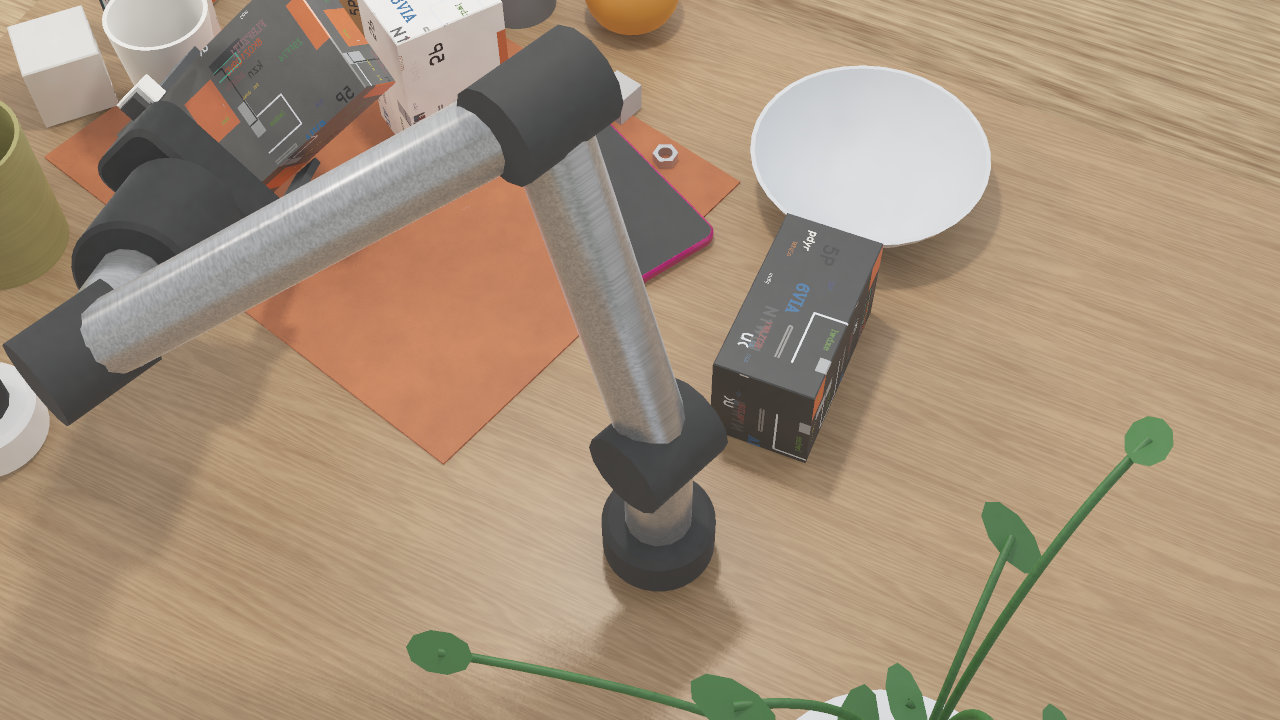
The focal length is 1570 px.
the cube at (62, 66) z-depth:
1.125 meters
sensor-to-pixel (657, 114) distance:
1.167 meters
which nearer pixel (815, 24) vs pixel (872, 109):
pixel (872, 109)
